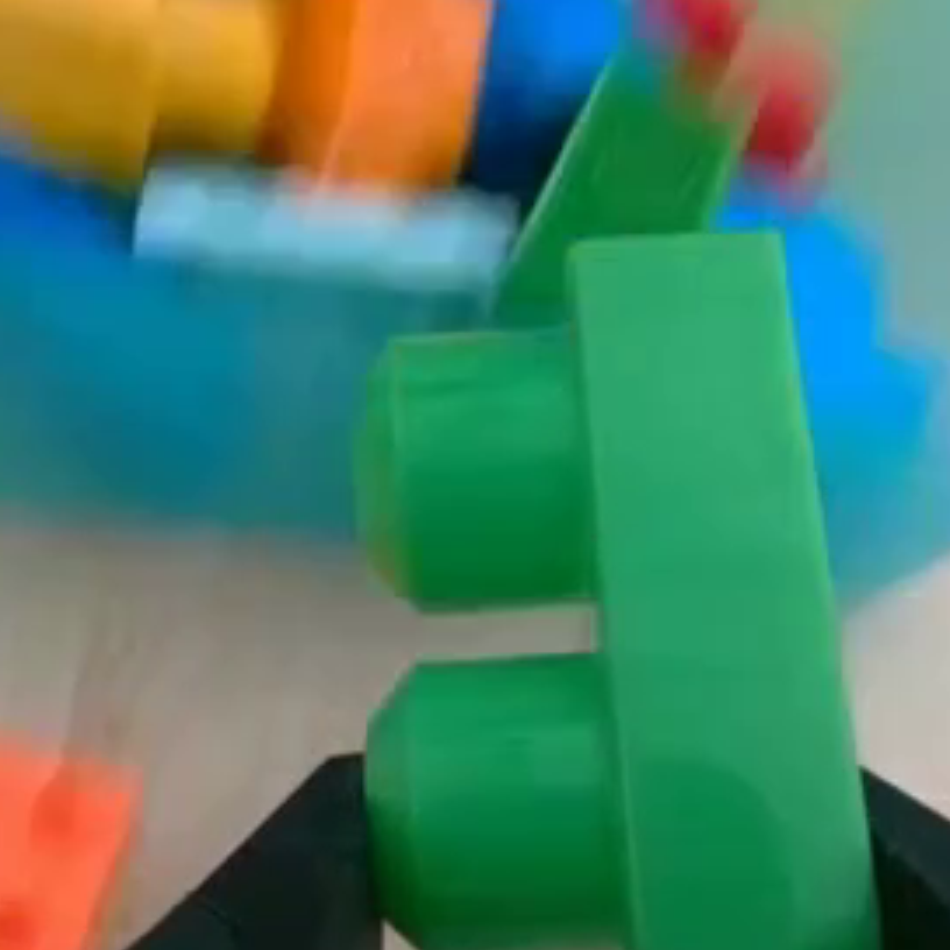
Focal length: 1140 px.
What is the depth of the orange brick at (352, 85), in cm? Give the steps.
Physical size ≈ 3.5 cm
Edge pixels: (281, 85), (476, 85)
Size in the image = 476 - 281 = 195 px
Depth = focal length · physical size / size in the image = 1140 · 3.5 / 195 = 20.5 cm
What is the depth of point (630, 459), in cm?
8.9
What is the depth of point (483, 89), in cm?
22.0
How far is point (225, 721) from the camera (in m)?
0.180
